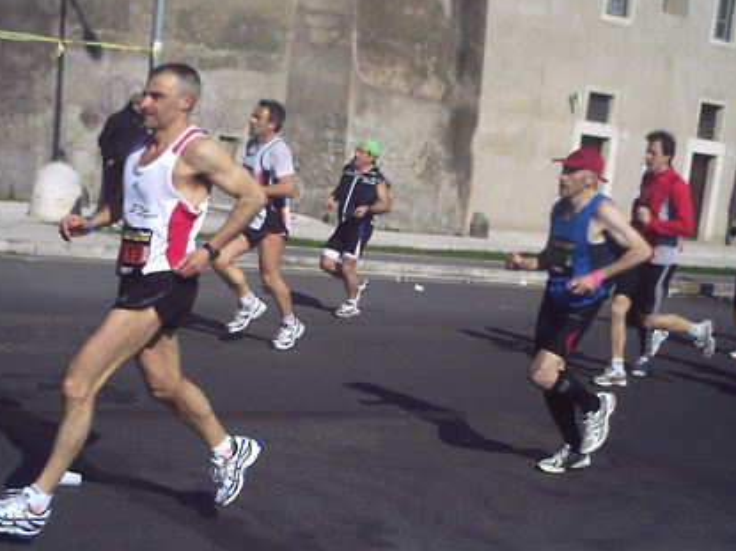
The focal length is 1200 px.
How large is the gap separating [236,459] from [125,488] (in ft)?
1.96

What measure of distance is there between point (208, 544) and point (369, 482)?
4.60ft

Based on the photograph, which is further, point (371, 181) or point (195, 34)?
point (195, 34)

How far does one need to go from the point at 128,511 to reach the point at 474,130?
2316 centimetres

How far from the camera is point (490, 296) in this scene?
51.2ft

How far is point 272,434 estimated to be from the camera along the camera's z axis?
22.8ft

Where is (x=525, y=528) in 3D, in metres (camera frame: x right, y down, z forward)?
(0.75, 1.20, 5.72)

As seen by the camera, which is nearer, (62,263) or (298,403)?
(298,403)

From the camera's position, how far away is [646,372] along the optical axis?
10.5 m

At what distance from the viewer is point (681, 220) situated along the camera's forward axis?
961 centimetres

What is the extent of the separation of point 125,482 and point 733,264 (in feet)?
78.0

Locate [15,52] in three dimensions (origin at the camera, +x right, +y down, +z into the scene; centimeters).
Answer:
(-631, -400, 2141)

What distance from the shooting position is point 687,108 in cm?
3234

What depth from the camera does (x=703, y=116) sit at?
3319cm

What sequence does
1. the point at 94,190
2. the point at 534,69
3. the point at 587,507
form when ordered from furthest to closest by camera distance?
1. the point at 534,69
2. the point at 94,190
3. the point at 587,507

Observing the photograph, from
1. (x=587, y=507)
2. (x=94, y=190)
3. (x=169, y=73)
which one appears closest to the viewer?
(x=169, y=73)

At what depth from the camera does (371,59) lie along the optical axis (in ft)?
84.0

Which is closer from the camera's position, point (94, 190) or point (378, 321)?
point (378, 321)

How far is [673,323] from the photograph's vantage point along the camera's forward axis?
9.96m

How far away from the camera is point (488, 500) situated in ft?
20.2

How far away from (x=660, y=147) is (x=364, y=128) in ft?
54.6

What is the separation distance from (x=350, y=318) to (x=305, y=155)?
1421cm

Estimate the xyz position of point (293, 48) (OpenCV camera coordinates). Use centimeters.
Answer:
(-158, -483, 2554)
